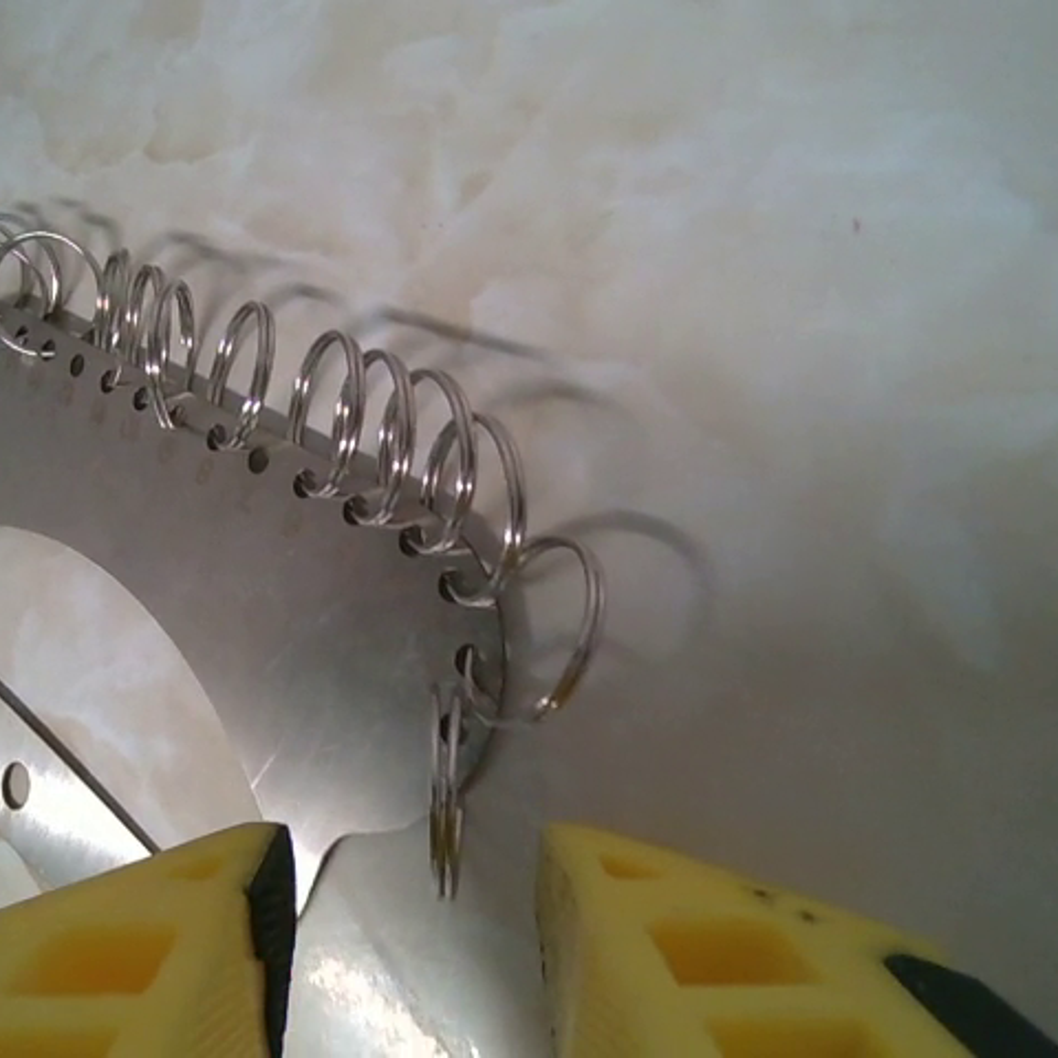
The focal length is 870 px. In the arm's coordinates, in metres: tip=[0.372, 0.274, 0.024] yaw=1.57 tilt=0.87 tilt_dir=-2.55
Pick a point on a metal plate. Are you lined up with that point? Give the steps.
Metal plate: pixel (316, 633)
Spot straight below the gripper: (468, 855)
Offset right in the picture ≈ -0.023 m
Offset up in the picture ≈ 0.028 m
Picture right, in the arm's axes = (cos(yaw), sin(yaw)) = (cos(1.57), sin(1.57)) = (0.001, 1.000)
Picture up, in the arm's axes = (-sin(yaw), cos(yaw)) = (-1.000, 0.001)
Move = offset right × picture right + offset up × picture up = -0.023 × (0.001, 1.000) + 0.028 × (-1.000, 0.001) = (-0.028, -0.023) m
Target = tip + move = (0.372, 0.274) + (-0.028, -0.023) = (0.344, 0.251) m
Length of the move = √((-0.028)² + (-0.023)²) = 0.036 m
Lined up (within 0.02 m)? 0.036 ≥ 0.02, so no
